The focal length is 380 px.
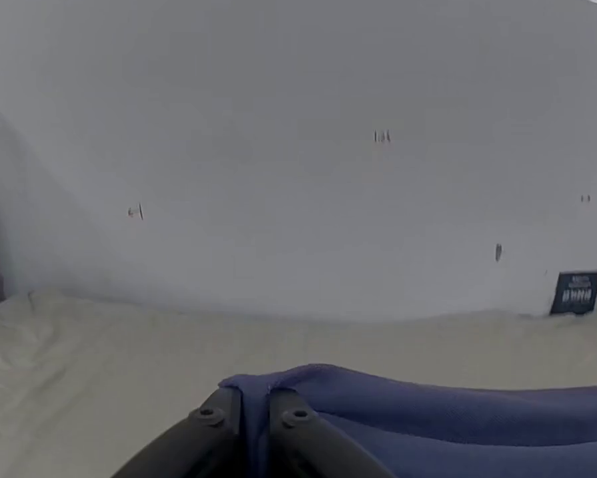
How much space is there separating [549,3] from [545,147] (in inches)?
15.01

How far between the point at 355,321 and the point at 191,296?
45.0 cm

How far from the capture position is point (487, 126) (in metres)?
0.831

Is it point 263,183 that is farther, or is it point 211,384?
point 263,183

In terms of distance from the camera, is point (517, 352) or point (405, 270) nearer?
point (517, 352)

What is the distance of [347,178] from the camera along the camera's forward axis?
0.892 meters

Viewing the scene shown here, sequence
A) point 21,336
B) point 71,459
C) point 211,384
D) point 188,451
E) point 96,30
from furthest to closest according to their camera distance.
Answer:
point 96,30 > point 21,336 > point 211,384 > point 71,459 > point 188,451

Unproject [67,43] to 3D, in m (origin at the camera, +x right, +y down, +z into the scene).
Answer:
(-0.624, -0.541, 0.815)

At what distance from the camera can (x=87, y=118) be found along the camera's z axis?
2.886 ft

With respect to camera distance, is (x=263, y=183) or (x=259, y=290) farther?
(x=259, y=290)

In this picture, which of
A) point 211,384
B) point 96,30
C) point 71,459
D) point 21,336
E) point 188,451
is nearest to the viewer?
point 188,451

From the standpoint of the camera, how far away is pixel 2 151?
92.3 centimetres

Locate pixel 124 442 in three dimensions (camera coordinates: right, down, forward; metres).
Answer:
(-0.271, 0.332, 0.509)

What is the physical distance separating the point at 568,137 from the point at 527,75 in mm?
200

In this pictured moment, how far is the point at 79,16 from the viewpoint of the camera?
79.0 cm

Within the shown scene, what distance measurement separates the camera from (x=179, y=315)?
0.942 metres

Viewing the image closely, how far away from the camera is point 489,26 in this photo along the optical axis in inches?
29.69

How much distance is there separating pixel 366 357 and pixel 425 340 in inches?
6.47

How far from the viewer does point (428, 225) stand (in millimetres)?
914

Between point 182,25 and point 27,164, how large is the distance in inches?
24.95

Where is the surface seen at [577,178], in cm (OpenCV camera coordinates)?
(76.5, -15.4, 84.8)

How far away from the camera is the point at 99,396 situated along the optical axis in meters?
0.602

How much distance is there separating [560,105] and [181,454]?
3.554 ft
